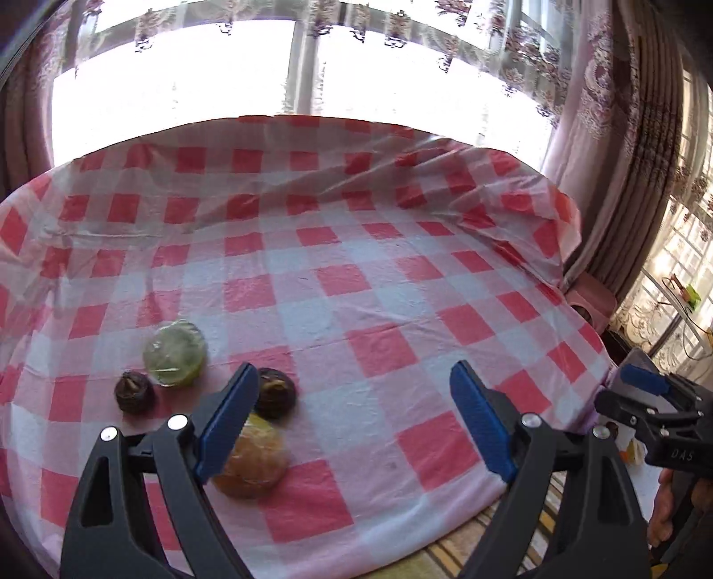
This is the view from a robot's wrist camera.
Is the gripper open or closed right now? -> The gripper is open.
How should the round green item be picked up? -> Gently, with a light, even grip.
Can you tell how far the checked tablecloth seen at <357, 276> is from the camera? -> 343 millimetres
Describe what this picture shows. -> A gripper with blue pads reaches over a checked cloth holding a few round, fruit-like items, with a curtained window behind and part of another gripper held by a hand at the right.
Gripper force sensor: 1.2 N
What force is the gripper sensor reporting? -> The gripper force sensor reads 1.2 N.
